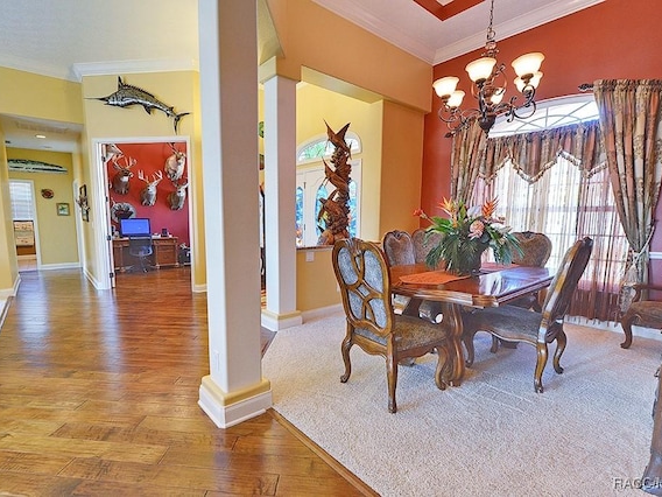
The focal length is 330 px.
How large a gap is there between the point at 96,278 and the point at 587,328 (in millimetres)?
7285

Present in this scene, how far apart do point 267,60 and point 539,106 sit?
3153mm

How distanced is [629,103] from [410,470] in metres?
3.89

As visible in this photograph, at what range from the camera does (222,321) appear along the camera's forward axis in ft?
6.13

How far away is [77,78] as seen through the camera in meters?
5.04

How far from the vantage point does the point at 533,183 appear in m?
4.01

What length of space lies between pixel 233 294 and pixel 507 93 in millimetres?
4303

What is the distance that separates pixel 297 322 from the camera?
3.70m

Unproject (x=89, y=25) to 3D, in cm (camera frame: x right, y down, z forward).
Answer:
(-281, -259, 377)

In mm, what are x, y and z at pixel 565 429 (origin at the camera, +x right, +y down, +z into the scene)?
(1343, 1039, 1915)

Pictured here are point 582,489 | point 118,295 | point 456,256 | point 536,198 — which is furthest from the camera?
point 118,295

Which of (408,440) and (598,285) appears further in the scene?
(598,285)

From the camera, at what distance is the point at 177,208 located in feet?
26.6

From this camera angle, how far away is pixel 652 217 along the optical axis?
3.27 metres

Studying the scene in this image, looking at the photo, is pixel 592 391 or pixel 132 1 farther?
pixel 132 1

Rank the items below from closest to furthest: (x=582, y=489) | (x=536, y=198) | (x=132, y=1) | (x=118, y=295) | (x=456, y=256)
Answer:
(x=582, y=489), (x=456, y=256), (x=132, y=1), (x=536, y=198), (x=118, y=295)

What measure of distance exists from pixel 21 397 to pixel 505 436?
3066mm

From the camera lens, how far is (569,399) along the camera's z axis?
223cm

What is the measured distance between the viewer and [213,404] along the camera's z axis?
1958mm

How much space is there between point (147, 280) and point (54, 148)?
13.9 ft

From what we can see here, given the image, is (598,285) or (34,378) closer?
(34,378)

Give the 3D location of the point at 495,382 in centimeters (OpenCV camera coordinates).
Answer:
(122, 99, 247)

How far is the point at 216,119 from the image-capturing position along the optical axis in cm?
174
